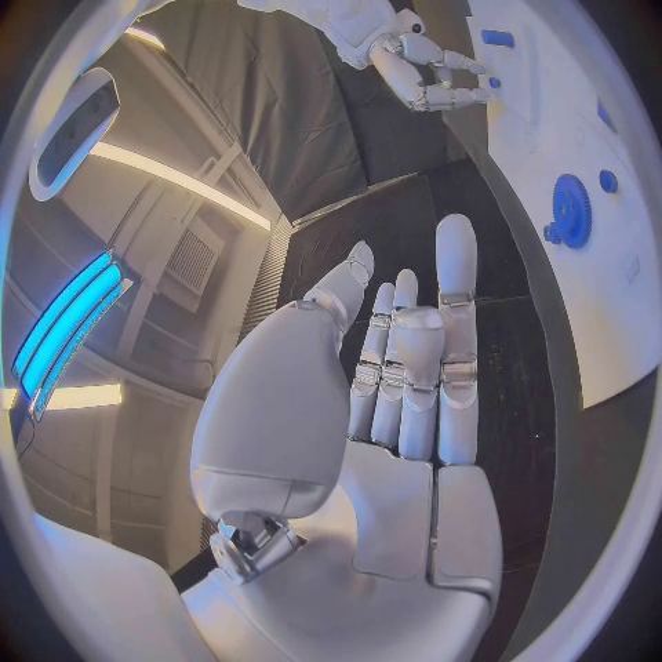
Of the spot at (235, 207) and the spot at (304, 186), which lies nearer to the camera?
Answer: the spot at (304, 186)
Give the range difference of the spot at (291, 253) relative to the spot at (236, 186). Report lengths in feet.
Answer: about -2.0 feet
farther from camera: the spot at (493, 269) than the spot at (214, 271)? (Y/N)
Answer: N
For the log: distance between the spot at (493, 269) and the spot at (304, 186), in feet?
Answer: about 3.9 feet
